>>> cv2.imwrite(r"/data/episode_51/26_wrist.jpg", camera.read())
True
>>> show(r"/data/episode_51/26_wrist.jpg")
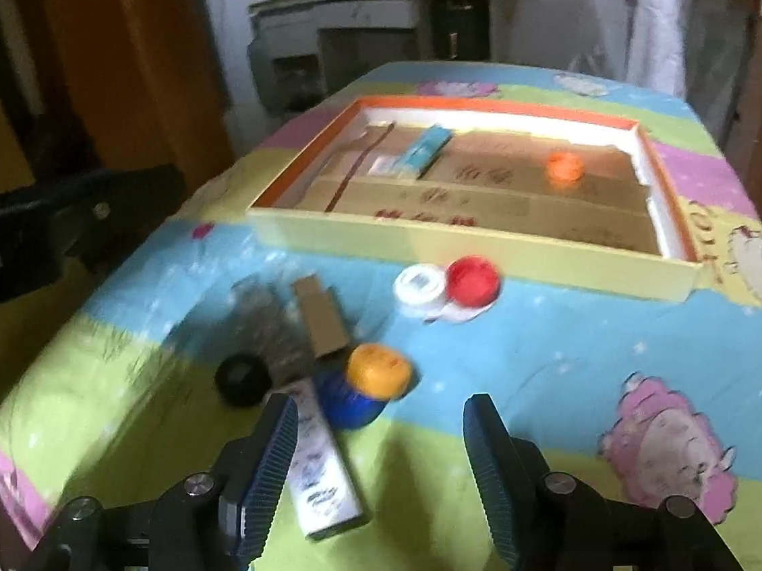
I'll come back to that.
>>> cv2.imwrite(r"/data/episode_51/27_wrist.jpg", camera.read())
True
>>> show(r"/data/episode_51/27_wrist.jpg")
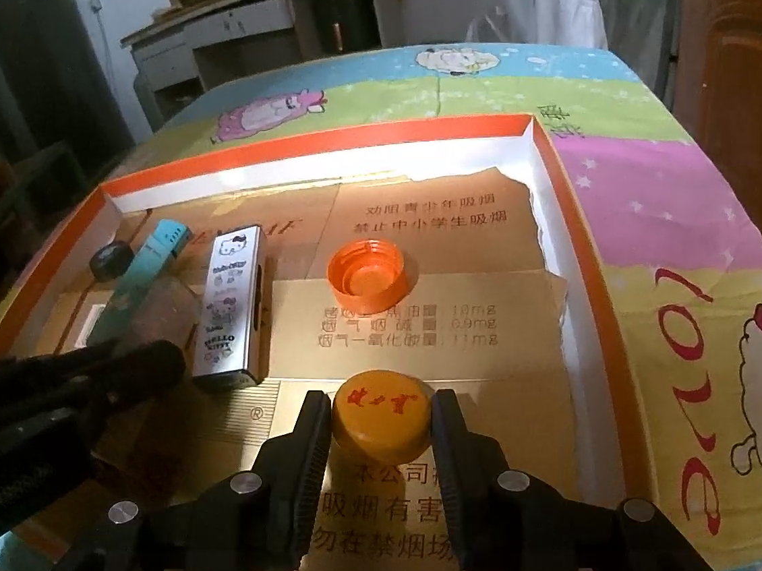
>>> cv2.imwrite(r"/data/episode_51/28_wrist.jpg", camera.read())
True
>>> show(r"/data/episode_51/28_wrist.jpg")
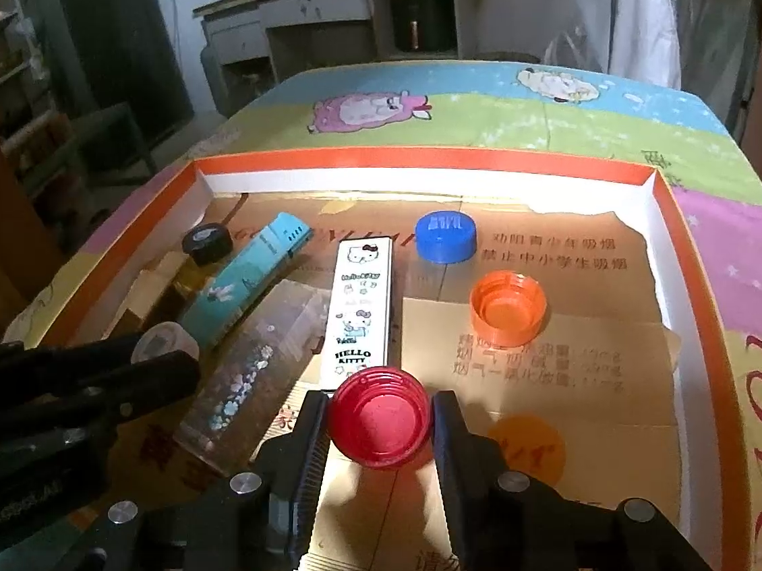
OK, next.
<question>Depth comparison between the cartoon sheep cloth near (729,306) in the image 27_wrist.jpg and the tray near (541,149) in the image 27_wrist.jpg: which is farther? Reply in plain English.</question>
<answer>Looks like the tray.</answer>
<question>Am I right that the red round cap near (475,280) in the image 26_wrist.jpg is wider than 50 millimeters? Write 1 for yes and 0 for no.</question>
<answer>0</answer>
